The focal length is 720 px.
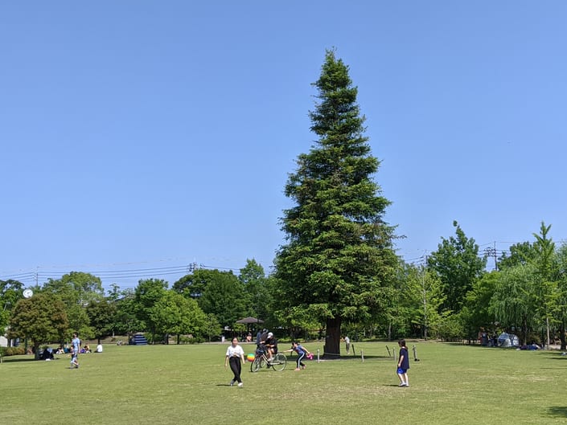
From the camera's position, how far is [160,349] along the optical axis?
64660 mm

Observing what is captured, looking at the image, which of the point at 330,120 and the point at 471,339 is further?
the point at 471,339

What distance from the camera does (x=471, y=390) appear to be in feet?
71.6

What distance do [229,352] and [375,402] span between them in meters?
7.18

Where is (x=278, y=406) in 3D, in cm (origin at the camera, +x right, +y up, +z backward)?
(-10, -501, -1872)

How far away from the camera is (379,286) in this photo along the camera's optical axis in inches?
1619

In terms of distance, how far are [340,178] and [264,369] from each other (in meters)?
14.4

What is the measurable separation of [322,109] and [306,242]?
8301 millimetres

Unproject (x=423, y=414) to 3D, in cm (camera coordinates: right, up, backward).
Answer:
(322, -463, -1638)

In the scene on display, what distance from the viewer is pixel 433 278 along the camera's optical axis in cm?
7522

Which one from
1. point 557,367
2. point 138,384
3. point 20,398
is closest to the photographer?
point 20,398

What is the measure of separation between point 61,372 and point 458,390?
20.6 metres

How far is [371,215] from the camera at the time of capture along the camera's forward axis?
43150mm

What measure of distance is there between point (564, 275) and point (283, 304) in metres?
26.4

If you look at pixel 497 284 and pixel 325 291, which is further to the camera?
pixel 497 284

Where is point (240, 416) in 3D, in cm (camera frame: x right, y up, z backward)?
(-98, -471, -1676)

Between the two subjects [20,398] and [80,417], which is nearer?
[80,417]

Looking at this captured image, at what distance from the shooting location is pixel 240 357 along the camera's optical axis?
24.4m

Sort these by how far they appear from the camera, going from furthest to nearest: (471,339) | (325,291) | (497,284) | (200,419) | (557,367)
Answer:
(471,339) → (497,284) → (325,291) → (557,367) → (200,419)

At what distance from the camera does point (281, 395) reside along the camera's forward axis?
21.4m

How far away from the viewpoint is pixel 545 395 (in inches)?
784

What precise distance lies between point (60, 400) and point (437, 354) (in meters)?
28.5

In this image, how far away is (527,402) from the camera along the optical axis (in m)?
18.2
